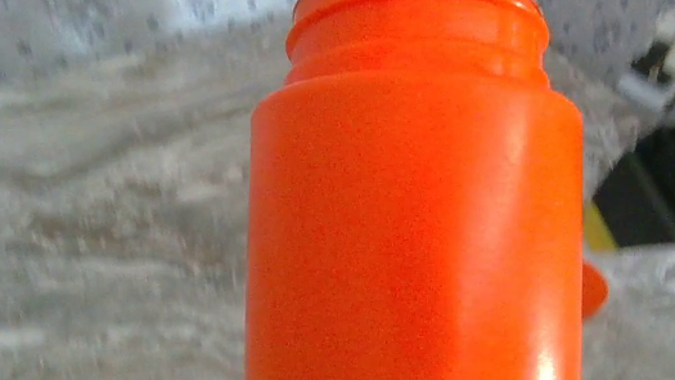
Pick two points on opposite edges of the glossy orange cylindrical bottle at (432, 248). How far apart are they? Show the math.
Actual span ~ 4.6 cm
Edges: (249, 247), (580, 250)
Span in the image = sqrt((580 - 249)**2 + (250 - 247)**2) = 331 px
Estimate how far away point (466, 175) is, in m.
0.060
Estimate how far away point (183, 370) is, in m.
0.307
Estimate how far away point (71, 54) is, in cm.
47.4
